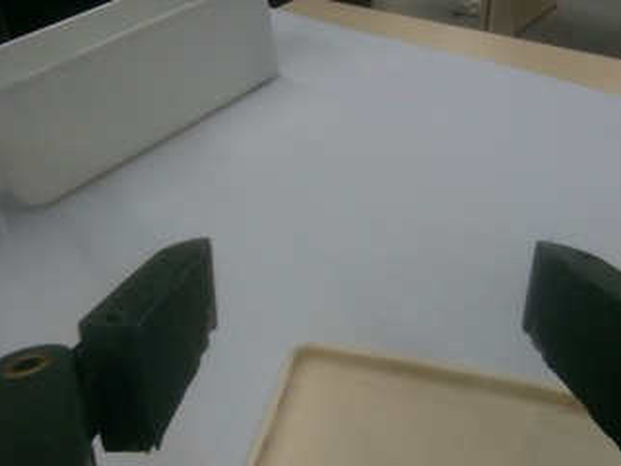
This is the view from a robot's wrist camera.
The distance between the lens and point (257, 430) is 7.8 in.
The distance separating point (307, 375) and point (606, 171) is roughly 9.0 in.
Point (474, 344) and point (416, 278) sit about 1.9 in from each other.
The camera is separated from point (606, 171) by 10.3 in.
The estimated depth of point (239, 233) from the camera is 11.4 in.
